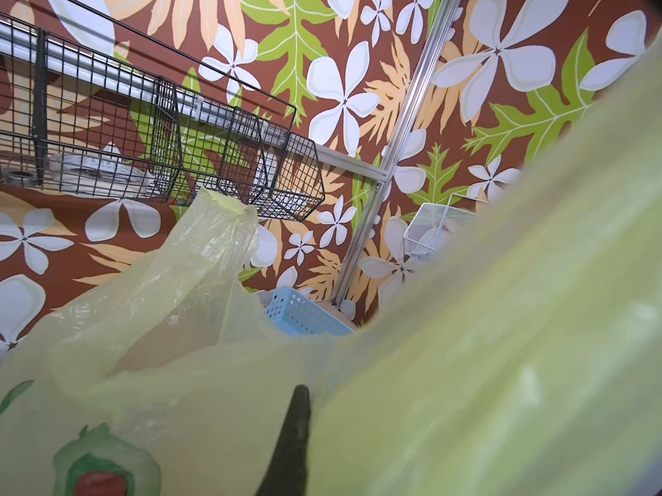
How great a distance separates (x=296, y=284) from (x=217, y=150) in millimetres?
410

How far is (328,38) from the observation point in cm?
52.7

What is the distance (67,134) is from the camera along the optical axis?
33.5cm

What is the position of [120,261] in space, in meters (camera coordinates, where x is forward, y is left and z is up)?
(0.444, 0.357, -0.021)

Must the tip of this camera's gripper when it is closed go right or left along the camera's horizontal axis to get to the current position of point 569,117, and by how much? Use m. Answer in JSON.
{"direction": "right", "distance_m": 0.445}

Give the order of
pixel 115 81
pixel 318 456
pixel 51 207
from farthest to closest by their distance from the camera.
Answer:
pixel 51 207 → pixel 115 81 → pixel 318 456

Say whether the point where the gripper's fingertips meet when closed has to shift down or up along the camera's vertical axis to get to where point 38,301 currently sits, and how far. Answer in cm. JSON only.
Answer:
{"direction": "down", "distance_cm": 2.7}

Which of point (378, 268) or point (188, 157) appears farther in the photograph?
point (378, 268)

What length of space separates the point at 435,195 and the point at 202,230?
62.6cm

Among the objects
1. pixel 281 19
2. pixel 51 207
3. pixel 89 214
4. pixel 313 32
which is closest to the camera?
pixel 51 207

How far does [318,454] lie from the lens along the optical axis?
0.225 ft

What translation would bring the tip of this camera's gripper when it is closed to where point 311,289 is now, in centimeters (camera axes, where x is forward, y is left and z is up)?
(73.6, 5.5, -6.7)

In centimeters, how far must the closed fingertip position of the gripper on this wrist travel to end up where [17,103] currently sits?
45.9

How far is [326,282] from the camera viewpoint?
2.848ft

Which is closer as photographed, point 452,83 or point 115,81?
point 115,81

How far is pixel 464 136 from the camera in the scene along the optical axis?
67.7 centimetres

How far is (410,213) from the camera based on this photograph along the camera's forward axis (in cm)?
76.8

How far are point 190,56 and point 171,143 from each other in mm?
118

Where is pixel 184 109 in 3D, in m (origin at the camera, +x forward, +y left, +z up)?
(0.385, 0.213, 0.188)

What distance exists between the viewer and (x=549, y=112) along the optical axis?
0.569 m

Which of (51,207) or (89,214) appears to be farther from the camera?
(89,214)

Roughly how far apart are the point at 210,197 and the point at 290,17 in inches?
15.62

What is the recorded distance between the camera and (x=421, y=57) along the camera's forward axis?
0.724 m

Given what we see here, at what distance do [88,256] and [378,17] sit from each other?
689mm

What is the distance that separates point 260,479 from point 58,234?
1.506 ft

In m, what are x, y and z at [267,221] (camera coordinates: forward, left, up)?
(0.616, 0.145, 0.056)

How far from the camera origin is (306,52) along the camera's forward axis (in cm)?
50.9
